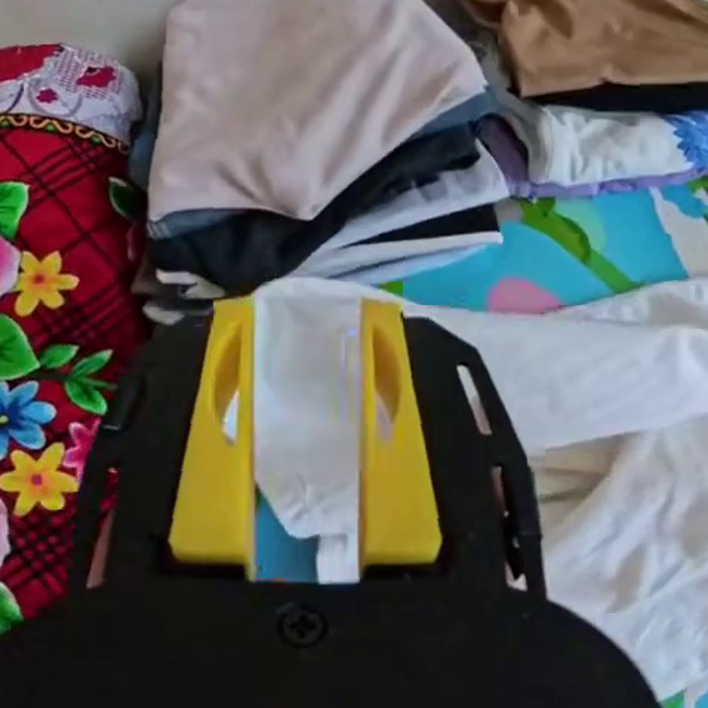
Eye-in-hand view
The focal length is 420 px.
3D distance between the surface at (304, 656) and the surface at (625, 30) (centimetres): 67
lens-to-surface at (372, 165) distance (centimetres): 36
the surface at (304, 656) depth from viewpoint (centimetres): 5
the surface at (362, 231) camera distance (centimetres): 43
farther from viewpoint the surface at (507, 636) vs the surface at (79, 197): surface at (79, 197)
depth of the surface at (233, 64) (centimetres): 40
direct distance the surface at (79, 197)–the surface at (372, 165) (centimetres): 38
